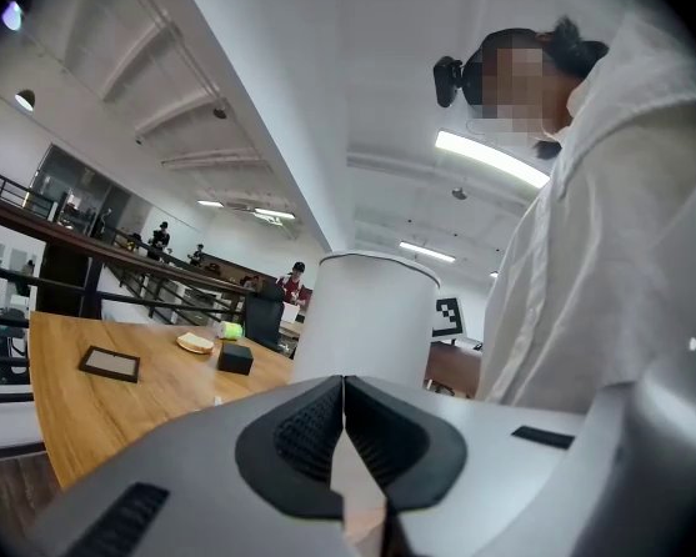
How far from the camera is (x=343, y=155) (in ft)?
8.769

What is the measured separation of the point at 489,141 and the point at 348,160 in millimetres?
2126

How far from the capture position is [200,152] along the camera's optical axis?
3.224m

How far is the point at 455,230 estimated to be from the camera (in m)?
3.846

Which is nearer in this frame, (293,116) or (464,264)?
(293,116)

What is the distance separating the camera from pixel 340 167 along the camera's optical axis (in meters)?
2.763

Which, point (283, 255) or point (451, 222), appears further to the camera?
point (283, 255)

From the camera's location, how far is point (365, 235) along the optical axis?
5312 millimetres

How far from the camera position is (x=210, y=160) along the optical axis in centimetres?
337.5

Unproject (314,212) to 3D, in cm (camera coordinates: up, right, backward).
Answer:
(86.8, -43.7, -238.8)

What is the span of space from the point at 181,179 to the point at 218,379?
21.687ft

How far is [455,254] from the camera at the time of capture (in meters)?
4.707

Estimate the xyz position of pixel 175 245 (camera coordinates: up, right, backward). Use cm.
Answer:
(107.4, -526.6, -447.0)

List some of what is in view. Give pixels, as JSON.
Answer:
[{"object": "kettle", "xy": [366, 317]}]

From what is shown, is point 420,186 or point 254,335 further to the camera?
point 420,186

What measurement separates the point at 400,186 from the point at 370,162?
744mm

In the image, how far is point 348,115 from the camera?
2168 mm

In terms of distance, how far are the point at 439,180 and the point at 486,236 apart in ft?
6.249
